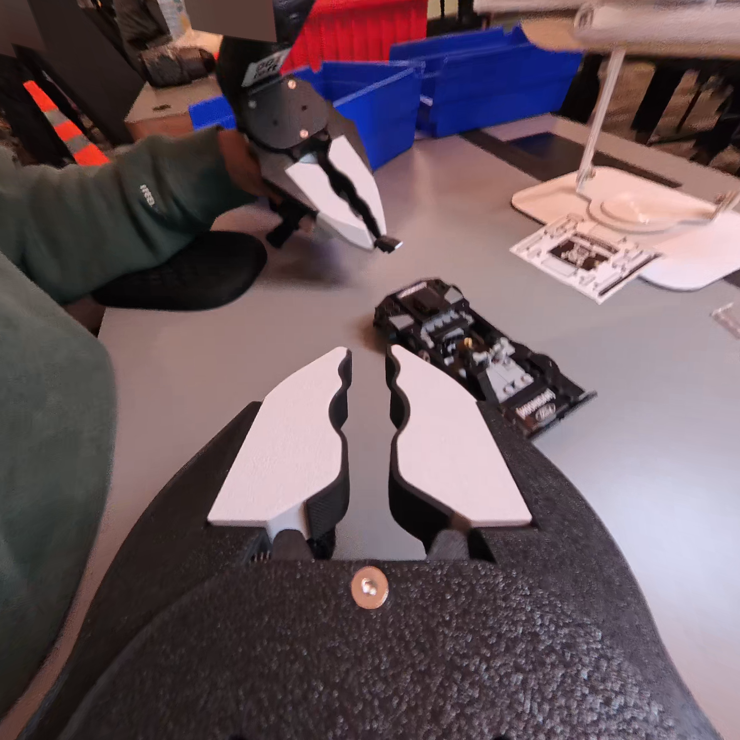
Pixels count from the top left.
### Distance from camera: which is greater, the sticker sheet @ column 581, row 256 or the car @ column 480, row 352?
the sticker sheet

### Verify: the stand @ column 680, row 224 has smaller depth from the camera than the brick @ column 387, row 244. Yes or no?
no

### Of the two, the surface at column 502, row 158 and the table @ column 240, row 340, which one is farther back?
the surface at column 502, row 158

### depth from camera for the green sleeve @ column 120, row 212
0.302 m

